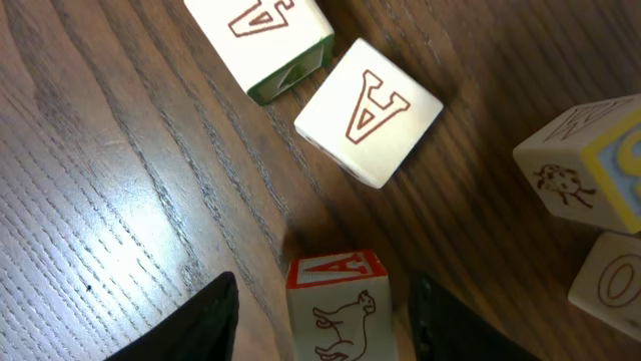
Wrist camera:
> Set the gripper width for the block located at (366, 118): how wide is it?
2.9 cm.
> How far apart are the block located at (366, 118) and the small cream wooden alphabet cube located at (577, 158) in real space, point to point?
6.2 cm.
